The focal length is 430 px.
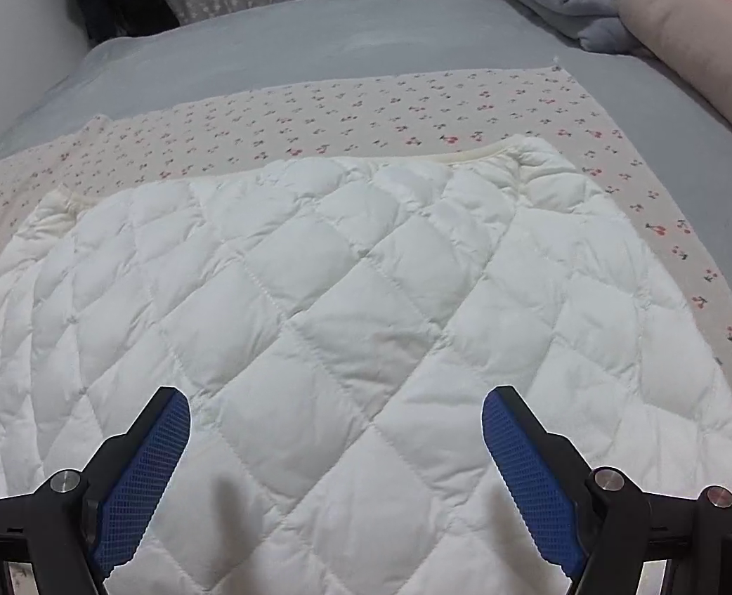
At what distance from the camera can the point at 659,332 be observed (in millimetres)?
175

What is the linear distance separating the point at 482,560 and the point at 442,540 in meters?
0.02

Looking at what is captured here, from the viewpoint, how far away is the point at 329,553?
134 mm

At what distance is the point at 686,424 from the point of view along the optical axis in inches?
5.71

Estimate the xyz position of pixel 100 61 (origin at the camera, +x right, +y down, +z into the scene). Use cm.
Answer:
(-83.5, -74.3, 103.4)

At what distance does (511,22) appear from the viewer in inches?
26.61

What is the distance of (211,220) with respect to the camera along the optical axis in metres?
0.22

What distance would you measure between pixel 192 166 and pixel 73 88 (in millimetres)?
855

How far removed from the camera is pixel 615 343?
0.18 metres

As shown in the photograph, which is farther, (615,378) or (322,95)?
(322,95)

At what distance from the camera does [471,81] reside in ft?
1.60

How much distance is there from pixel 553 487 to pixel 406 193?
0.19m

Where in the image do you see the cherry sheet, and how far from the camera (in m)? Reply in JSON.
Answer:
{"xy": [679, 232], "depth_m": 0.265}

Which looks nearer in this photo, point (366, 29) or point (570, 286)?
point (570, 286)

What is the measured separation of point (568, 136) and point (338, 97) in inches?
11.04

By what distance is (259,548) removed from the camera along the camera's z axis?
0.13 meters

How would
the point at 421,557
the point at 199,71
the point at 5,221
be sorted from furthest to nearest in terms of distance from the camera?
the point at 199,71, the point at 5,221, the point at 421,557

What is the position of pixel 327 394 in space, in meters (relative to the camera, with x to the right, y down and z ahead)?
(-0.014, 0.037, 0.161)

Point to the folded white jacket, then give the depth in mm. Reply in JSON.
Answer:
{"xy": [335, 345], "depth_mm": 172}
